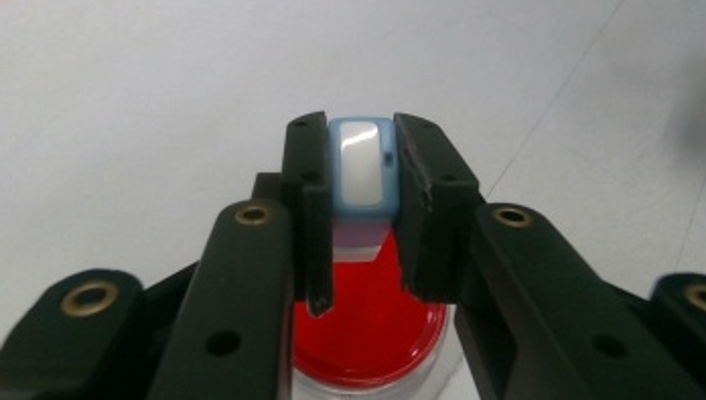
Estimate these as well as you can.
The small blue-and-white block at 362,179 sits 10.4 centimeters from the camera.
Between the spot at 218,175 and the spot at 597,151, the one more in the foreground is the spot at 218,175.
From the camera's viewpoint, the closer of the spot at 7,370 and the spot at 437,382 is the spot at 7,370.
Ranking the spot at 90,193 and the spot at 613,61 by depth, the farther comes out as the spot at 613,61.
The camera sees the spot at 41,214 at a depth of 18.4 centimeters.
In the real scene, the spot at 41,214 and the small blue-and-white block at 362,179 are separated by 16.1 centimeters, point to point.
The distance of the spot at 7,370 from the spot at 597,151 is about 28.0 centimeters.
